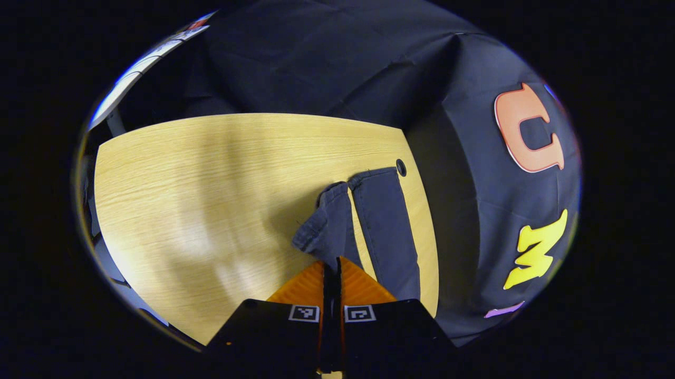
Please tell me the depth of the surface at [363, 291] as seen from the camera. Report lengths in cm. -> Roughly 8.8cm.
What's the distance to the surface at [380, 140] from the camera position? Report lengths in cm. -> Roughly 38.8cm.
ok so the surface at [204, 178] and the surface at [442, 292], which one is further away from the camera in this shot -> The surface at [442, 292].
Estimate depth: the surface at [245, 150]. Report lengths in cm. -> Roughly 18.5cm.
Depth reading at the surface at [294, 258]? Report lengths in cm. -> Roughly 19.3cm.
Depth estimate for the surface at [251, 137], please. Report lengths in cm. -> Roughly 19.2cm.
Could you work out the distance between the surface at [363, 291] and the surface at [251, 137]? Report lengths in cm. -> Roughly 22.5cm.
